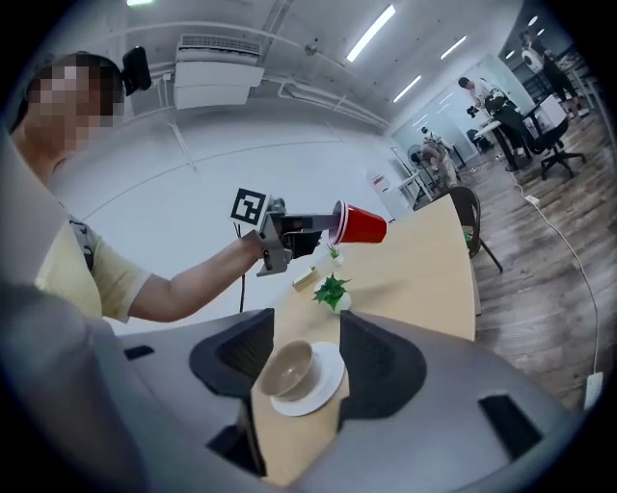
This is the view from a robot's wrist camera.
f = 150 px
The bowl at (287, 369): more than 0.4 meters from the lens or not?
No
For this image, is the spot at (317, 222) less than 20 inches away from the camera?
Yes
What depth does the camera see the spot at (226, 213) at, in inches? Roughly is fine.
42 inches
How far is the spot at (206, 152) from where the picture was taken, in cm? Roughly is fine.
116 centimeters
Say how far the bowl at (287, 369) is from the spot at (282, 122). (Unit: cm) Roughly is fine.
278 centimeters
